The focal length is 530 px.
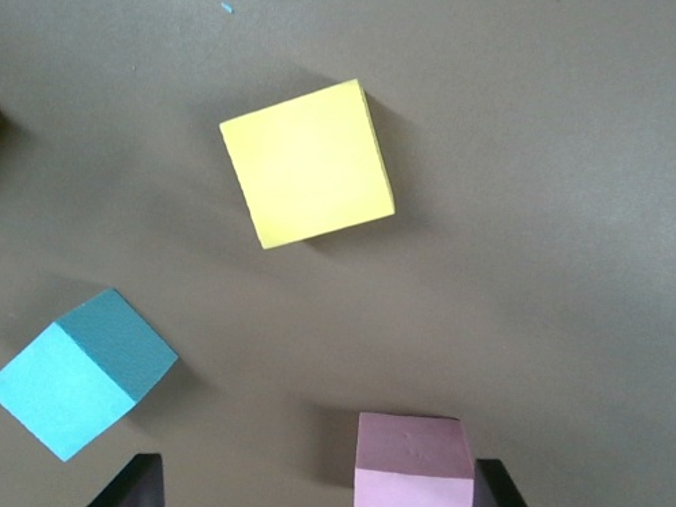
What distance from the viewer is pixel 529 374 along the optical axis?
310 millimetres

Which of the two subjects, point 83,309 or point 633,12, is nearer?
point 633,12

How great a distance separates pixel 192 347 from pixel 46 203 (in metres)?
0.121

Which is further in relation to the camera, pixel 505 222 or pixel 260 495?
pixel 260 495

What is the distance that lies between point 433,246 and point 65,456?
235 millimetres

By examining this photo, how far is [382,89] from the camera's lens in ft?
0.928

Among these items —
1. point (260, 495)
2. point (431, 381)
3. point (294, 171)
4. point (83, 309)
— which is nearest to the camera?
point (294, 171)

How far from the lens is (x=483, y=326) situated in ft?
1.004

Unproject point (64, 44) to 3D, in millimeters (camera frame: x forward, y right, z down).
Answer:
(295, -148, -113)

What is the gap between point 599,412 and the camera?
0.310 m

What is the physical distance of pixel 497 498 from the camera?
0.401 ft

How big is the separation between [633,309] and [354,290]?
0.160 meters

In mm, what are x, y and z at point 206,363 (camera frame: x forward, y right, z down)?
(330, -83, 70)

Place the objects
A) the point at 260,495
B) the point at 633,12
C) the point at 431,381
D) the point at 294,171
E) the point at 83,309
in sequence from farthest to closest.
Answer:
the point at 260,495, the point at 431,381, the point at 83,309, the point at 633,12, the point at 294,171

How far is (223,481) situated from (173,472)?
1.38 inches

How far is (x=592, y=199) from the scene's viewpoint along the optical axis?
0.929ft

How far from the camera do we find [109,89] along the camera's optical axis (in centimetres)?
29.8

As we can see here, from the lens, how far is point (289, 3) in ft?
0.914

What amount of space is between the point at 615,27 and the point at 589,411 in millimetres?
214

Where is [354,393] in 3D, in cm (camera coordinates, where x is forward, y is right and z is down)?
(32.5, 1.0, 8.8)

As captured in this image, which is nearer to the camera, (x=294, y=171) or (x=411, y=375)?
(x=294, y=171)

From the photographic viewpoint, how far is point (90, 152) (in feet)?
1.008

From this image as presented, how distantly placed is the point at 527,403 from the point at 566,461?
0.049m
